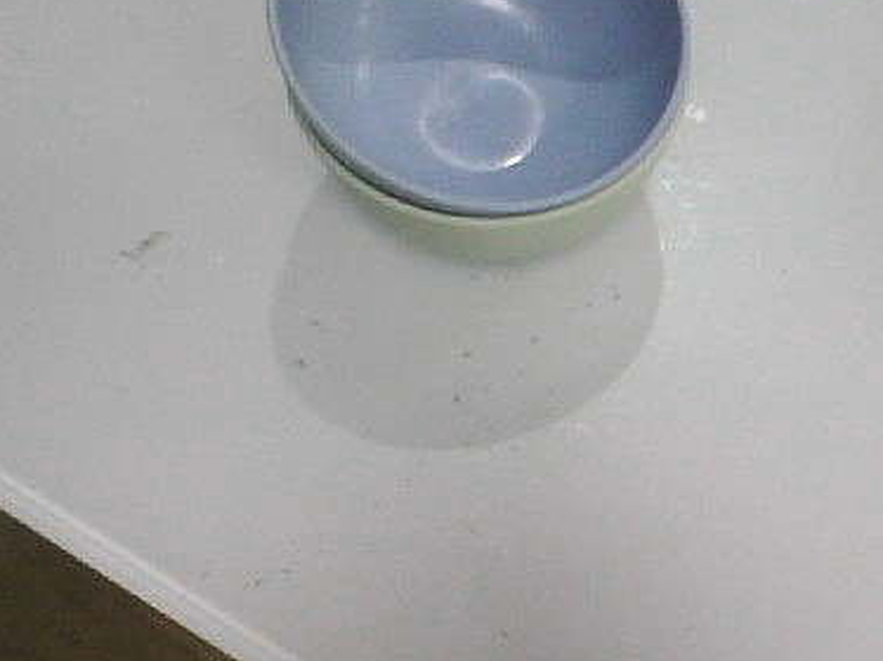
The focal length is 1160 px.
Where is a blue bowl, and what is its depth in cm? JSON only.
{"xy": [485, 62], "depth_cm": 43.0}
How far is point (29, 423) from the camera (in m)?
0.390
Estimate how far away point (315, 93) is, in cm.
38.1
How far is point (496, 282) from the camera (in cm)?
42.1
